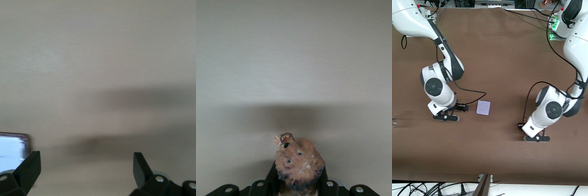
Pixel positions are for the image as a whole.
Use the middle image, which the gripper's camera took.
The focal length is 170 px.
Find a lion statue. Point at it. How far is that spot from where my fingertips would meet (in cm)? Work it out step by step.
Where the fingertips would meet: at (298, 171), depth ≈ 16.4 cm
Lion statue: at (298, 162), depth ≈ 12.2 cm
Ahead = object depth − fingertip depth = 12.2 − 16.4 = -4.2 cm
Right of the fingertips ≈ 0.3 cm
Down from the fingertips ≈ -2.2 cm
Straight-line distance = √(ahead² + right² + down²) = √((-4.2)² + 0.3² + (-2.2)²) = 4.8 cm
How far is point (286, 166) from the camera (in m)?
0.121
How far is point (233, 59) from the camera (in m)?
0.173
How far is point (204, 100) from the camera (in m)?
0.171
